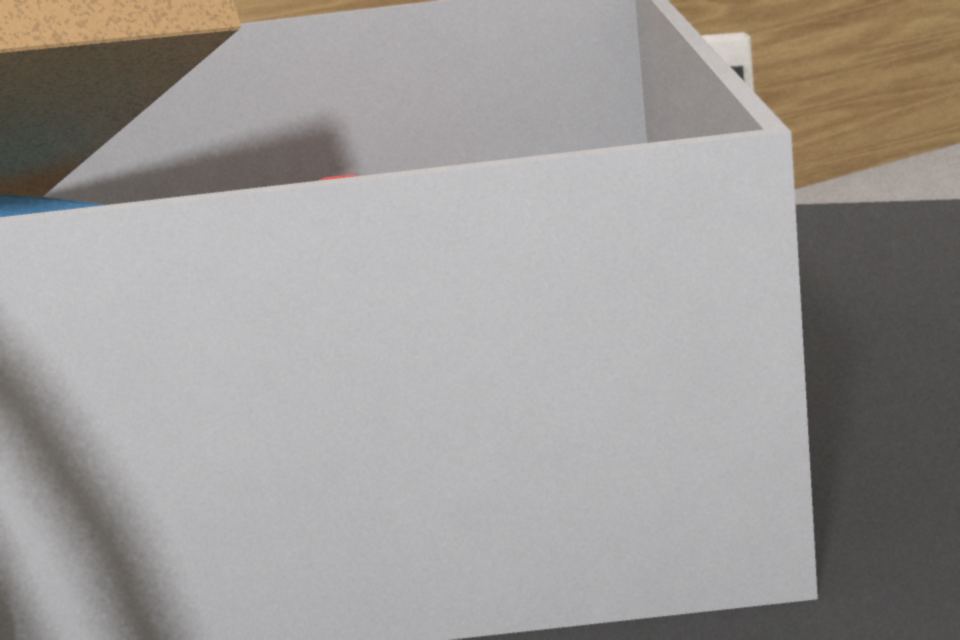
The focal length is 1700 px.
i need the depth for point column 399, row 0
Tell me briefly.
About 3692mm from the camera.
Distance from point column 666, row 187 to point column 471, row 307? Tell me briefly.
It comes to 54mm.
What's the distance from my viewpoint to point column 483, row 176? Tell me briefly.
I'd estimate 391mm.
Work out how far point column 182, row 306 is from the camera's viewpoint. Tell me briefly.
Point column 182, row 306 sits about 400mm away.
